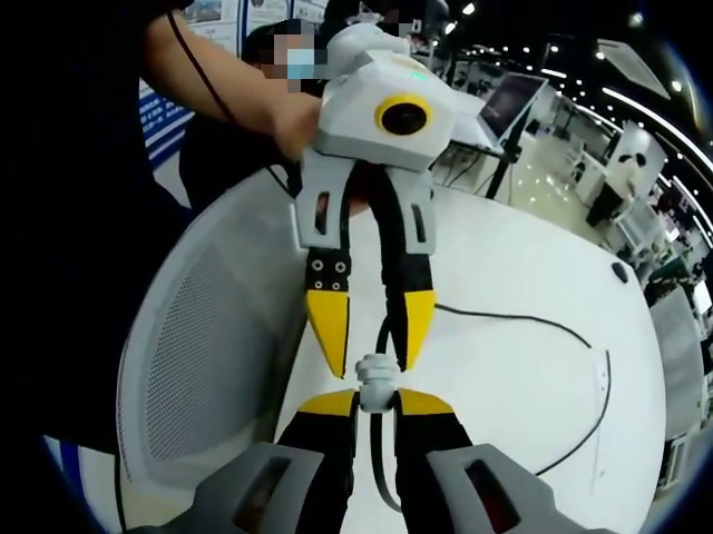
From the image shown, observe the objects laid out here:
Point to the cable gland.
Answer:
[377, 383]

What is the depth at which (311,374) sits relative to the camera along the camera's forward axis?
0.280m

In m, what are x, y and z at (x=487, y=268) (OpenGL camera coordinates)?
(0.233, 0.016, -0.415)

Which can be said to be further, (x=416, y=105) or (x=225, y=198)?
(x=225, y=198)

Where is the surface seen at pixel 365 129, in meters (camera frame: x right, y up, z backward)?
(0.000, 0.073, -0.101)

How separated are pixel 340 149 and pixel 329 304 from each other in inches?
3.34

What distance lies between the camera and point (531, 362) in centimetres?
30.5

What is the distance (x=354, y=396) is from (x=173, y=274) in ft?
0.764

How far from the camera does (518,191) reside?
2.336 meters

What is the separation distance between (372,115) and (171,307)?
26.0cm

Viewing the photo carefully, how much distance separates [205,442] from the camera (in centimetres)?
17.2

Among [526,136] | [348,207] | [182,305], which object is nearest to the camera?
[348,207]

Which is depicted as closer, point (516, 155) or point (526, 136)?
point (516, 155)

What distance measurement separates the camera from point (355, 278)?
0.376 metres

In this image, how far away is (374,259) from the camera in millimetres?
402

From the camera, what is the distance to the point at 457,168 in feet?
6.951

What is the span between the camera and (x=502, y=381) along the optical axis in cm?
28.7

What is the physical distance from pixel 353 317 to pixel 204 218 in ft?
0.798
